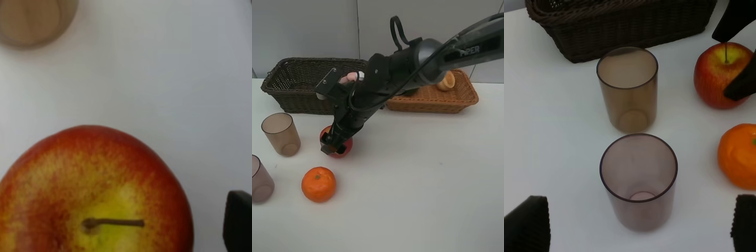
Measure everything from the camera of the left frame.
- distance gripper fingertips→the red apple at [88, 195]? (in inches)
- 0.7 in
